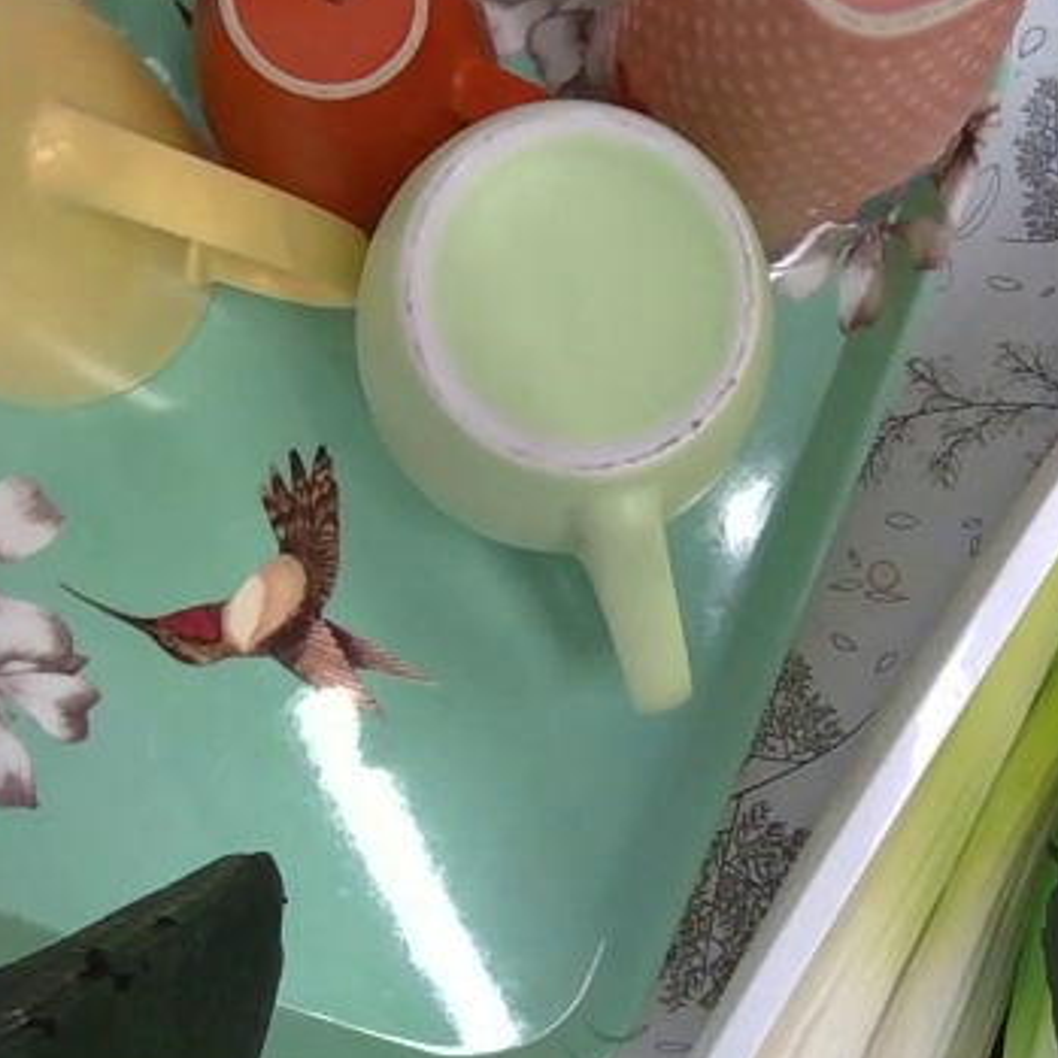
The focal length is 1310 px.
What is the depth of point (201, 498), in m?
0.298
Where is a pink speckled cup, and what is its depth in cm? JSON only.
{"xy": [807, 74], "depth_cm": 21.5}
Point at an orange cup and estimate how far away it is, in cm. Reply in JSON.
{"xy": [356, 74], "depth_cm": 23.9}
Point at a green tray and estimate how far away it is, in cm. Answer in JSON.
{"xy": [140, 804], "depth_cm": 30.6}
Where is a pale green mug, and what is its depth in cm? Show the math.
Position in the image: (580, 301)
Endpoints: (357, 341), (748, 438)
Span in the image = sqrt((748 - 357)^2 + (438 - 341)^2) = 403 px
Actual span ≈ 6.7 cm
Depth = focal length * actual span / span in the image = 1310 * 6.7 / 403 = 21.8 cm
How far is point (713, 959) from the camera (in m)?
0.332
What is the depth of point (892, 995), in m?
0.304
